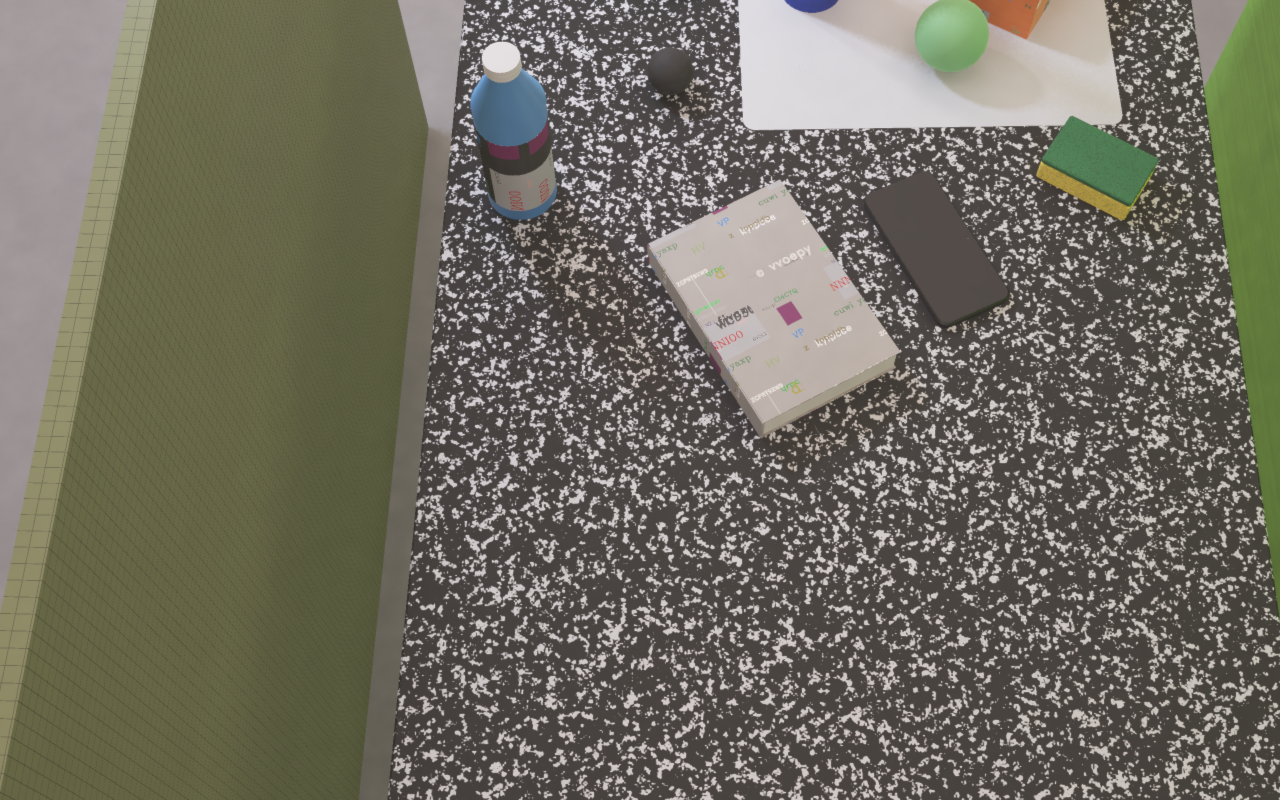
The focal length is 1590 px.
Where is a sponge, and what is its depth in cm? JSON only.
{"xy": [1097, 167], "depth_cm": 139.4}
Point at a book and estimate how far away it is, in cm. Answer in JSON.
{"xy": [772, 308], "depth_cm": 134.0}
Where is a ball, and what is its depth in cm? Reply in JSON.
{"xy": [670, 71], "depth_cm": 143.5}
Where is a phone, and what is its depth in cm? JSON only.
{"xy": [935, 249], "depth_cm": 138.7}
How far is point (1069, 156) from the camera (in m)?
1.400
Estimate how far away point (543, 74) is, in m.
1.484
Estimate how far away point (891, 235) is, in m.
1.394
